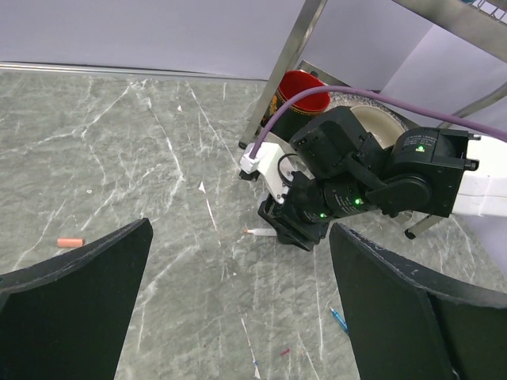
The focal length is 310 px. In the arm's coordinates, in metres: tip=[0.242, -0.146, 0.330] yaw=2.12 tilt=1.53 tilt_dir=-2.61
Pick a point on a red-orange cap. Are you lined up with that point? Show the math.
Red-orange cap: at (69, 241)
Going straight down, the gripper lands at: (165, 349)
Error right in the picture ≈ -0.151 m
Error up in the picture ≈ 0.119 m
Picture right, in the arm's axes = (cos(yaw), sin(yaw)) = (cos(2.12), sin(2.12)) = (-0.522, 0.853)
Picture up, in the arm's axes = (-sin(yaw), cos(yaw)) = (-0.853, -0.522)
Move = error right * picture right + error up * picture up = -0.151 * (-0.522, 0.853) + 0.119 * (-0.853, -0.522) = (-0.023, -0.191) m
Goal = tip + move = (0.242, -0.146) + (-0.023, -0.191) = (0.219, -0.337) m
Length of the move = sqrt((-0.023)^2 + (-0.191)^2) = 0.192 m
Lined up (within 0.02 m)? 0.192 >= 0.02, so no
